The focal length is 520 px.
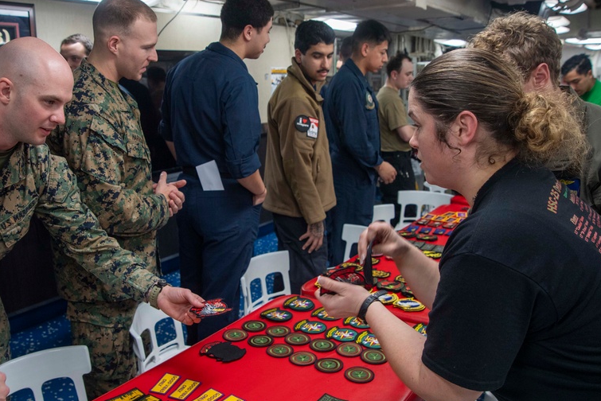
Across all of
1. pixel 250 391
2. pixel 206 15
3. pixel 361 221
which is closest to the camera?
pixel 250 391

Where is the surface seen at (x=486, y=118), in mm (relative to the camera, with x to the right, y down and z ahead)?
(418, -186, 1191)

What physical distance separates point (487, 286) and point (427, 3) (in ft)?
15.1

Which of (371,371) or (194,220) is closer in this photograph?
(371,371)

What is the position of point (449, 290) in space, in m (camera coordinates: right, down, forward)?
(0.31, 0.19, 1.10)

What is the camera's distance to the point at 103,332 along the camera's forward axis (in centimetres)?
207

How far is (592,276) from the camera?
1.12 meters

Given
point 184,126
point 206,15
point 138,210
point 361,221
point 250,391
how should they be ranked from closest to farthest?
point 250,391 → point 138,210 → point 184,126 → point 361,221 → point 206,15

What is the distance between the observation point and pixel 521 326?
3.51 ft

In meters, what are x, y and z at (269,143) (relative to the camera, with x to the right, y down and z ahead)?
(-0.20, -0.36, 3.27)

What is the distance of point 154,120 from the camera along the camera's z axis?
418 centimetres

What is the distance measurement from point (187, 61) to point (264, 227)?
133 inches

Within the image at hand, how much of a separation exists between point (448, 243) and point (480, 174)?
0.20m

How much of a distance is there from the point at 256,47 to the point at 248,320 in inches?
61.8

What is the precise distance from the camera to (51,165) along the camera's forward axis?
5.81 feet

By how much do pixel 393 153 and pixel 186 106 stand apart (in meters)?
2.67

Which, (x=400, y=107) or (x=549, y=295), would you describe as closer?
(x=549, y=295)

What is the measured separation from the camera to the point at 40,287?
12.0 ft

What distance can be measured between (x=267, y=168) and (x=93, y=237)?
1.67 metres

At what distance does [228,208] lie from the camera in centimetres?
278

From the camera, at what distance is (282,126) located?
122 inches

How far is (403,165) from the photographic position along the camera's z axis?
4.96m
